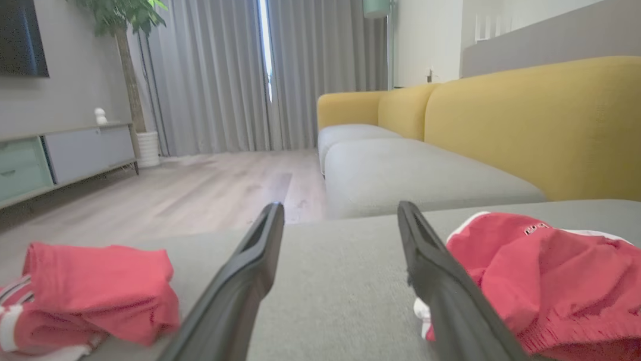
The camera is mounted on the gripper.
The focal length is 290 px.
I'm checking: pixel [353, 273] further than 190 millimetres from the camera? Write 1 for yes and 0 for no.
1
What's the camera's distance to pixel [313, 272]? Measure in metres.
That's 0.355 metres.
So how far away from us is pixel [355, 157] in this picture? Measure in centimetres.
The depth is 119.6 centimetres.
